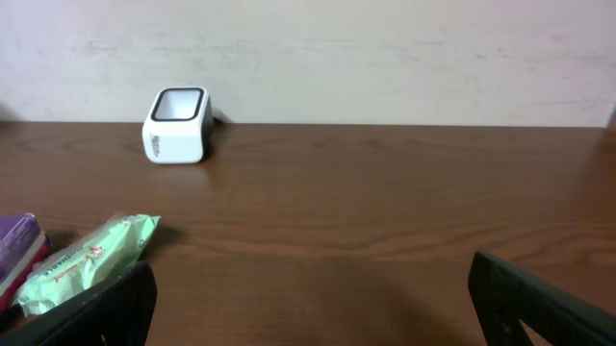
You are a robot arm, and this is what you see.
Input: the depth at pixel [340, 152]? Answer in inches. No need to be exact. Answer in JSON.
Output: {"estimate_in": 20}
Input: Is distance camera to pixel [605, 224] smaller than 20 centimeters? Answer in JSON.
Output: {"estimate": false}
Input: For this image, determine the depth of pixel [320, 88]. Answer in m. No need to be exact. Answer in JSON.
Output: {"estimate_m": 0.58}
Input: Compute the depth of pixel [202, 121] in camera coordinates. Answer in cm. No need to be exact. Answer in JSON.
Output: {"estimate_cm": 47}
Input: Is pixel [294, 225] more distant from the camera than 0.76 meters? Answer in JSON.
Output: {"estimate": false}
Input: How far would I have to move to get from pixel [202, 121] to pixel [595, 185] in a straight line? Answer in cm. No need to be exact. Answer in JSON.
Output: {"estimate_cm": 57}
